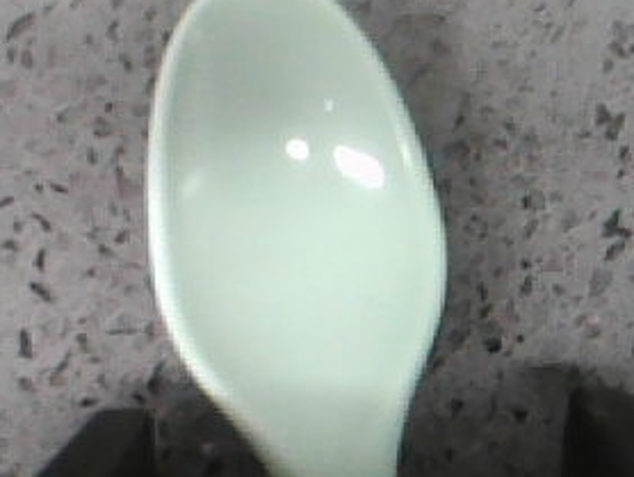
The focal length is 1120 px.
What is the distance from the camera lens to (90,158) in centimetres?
13.3

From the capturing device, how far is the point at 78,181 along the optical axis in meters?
0.132

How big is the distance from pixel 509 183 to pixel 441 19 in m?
0.021

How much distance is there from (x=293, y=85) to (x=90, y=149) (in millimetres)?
26

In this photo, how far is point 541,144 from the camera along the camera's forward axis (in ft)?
0.426

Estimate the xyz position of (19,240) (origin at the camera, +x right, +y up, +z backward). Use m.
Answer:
(-0.035, 0.000, -0.132)

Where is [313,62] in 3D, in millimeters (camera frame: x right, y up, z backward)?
(0, 20, -126)

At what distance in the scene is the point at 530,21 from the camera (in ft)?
0.433

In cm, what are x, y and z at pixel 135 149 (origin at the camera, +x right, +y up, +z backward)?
(-2.1, 1.0, -13.2)

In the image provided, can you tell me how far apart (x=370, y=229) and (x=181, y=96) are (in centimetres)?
2.6

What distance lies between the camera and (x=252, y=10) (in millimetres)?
127

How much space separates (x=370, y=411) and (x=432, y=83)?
1.54 inches

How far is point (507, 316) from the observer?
0.128m

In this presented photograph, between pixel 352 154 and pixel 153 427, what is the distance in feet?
0.126

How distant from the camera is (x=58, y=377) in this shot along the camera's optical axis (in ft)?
0.426

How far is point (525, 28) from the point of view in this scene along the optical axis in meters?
0.132

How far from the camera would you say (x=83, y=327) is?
13.0 cm
